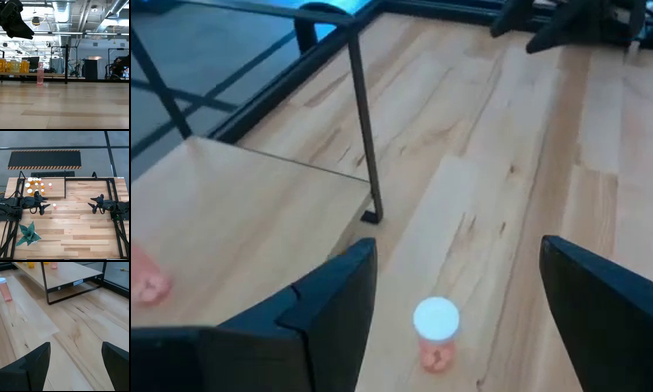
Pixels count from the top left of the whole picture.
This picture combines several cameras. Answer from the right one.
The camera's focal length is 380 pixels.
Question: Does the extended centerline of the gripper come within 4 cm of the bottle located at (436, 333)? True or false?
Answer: False.

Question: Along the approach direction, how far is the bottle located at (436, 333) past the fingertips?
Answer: 74 mm.

